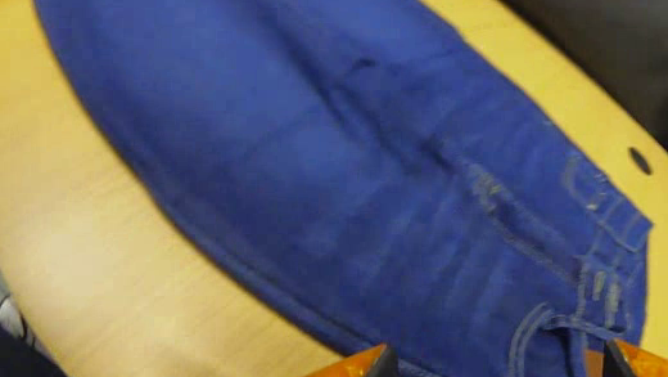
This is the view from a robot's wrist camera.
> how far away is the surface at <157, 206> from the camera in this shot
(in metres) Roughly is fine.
0.22 m.
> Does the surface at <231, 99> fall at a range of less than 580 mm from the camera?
Yes.
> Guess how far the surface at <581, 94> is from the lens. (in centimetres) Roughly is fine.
54 cm.
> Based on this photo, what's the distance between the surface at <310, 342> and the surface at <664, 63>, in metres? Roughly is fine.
0.71 m.
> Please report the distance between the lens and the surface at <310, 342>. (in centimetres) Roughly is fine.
20 cm.
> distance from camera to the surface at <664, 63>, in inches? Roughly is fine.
19 in.
